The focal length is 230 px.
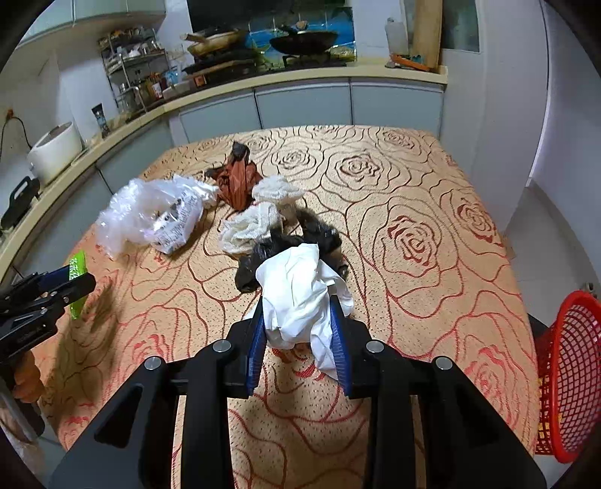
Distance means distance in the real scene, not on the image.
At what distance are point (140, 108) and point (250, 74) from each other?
2.014 ft

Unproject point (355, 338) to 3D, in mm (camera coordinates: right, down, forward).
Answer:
(22, 35, 83)

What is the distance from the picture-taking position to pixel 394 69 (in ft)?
1.959

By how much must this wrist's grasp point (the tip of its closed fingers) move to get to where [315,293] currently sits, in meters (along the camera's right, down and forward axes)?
(0.007, -0.015, -0.023)

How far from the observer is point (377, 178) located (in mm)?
268

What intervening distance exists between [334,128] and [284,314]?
1.351 ft

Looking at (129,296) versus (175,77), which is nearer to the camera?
(129,296)

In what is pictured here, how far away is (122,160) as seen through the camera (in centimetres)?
60.2

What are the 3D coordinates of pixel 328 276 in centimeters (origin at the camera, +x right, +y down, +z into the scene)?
(1.6, 1.5, 12.0)

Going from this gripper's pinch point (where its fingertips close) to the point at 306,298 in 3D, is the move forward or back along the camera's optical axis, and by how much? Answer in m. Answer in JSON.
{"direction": "back", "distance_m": 0.026}

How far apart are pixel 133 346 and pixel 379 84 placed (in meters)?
0.954

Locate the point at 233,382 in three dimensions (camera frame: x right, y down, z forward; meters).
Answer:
(-0.021, 0.043, 0.063)

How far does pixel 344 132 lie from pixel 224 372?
42.4 cm

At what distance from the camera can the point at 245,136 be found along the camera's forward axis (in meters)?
0.445

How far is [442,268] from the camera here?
16.8 centimetres

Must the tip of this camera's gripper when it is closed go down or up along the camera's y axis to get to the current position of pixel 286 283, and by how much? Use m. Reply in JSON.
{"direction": "up", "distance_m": 0.019}

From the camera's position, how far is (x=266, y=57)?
3.285 ft

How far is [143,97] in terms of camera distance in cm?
78.8

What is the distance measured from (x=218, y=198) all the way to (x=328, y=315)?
23.2 cm

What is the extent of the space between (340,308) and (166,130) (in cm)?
110.5

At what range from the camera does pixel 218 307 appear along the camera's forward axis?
0.175 meters

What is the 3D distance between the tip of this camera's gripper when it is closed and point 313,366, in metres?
0.041

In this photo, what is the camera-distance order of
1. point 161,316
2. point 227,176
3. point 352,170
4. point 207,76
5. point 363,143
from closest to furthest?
1. point 161,316
2. point 227,176
3. point 352,170
4. point 363,143
5. point 207,76

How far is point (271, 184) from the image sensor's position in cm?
21.2

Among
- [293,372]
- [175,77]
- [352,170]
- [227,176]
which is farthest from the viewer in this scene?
[175,77]

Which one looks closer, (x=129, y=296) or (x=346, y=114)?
(x=129, y=296)

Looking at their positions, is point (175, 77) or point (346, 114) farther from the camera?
point (175, 77)
